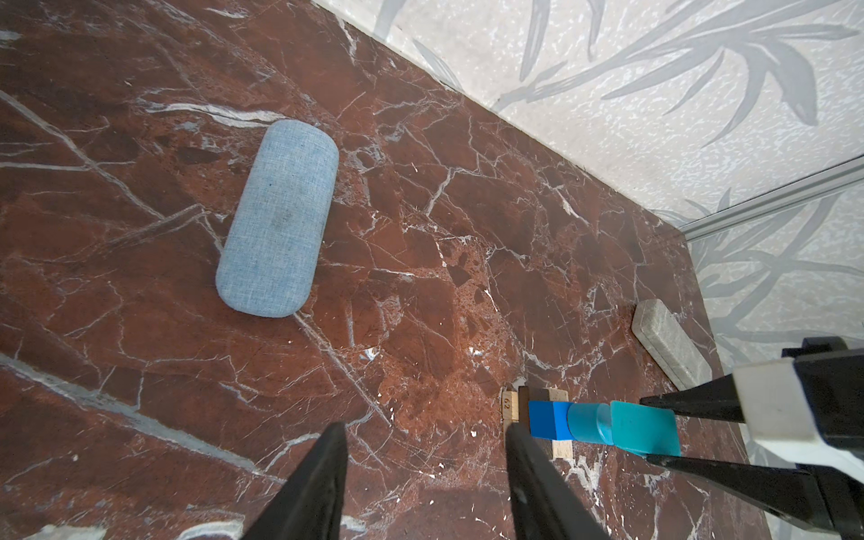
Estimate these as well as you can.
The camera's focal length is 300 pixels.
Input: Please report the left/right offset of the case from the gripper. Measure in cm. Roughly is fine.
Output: Left: 11 cm.
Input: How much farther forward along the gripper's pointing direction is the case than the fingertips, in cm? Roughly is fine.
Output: ~15 cm.
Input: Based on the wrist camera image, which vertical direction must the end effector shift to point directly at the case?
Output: Up.
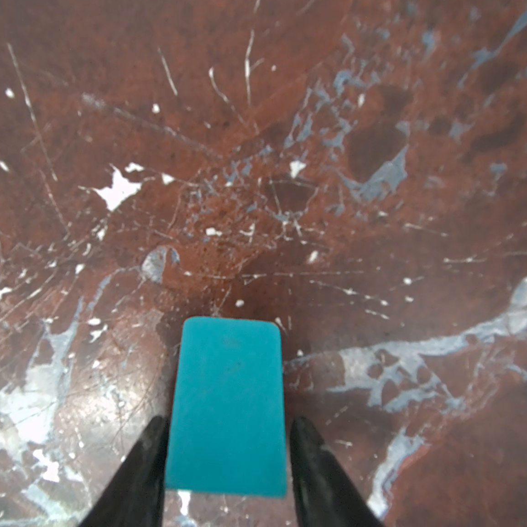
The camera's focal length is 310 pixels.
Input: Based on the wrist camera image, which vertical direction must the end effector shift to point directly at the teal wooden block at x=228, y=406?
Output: Up.
